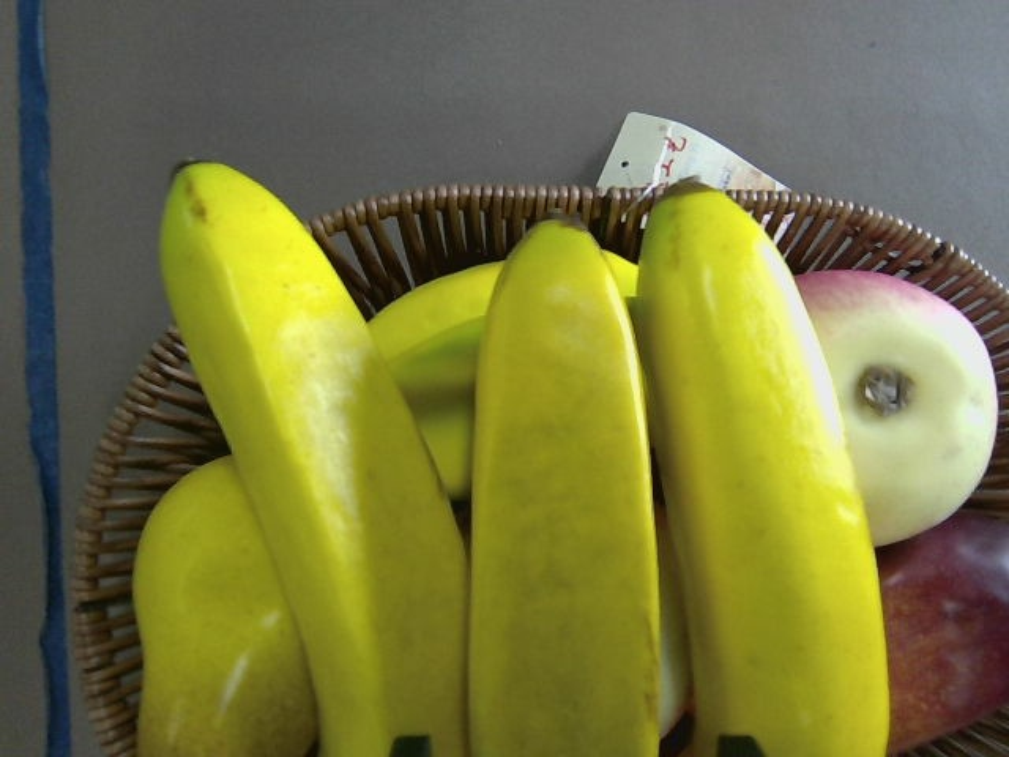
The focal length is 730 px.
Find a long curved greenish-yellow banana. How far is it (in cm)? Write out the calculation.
Pixel: (773, 543)
Edge pixels: (664, 485), (850, 461)
Size in pixels = sqrt((850 - 664)^2 + (485 - 461)^2) = 188 px
Actual size ≈ 3.9 cm
Distance from the camera = focal length * actual size / size in pixels = 730 * 3.9 / 188 = 15.1 cm
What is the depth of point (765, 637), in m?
0.149
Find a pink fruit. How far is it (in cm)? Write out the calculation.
Pixel: (908, 361)
Edge pixels: (879, 274), (950, 511)
Size in pixels = sqrt((950 - 879)^2 + (511 - 274)^2) = 247 px
Actual size ≈ 6.5 cm
Distance from the camera = focal length * actual size / size in pixels = 730 * 6.5 / 247 = 19.2 cm
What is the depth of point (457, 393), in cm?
17.7
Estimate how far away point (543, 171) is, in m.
0.257
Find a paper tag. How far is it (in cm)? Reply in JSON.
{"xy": [656, 150], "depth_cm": 25.4}
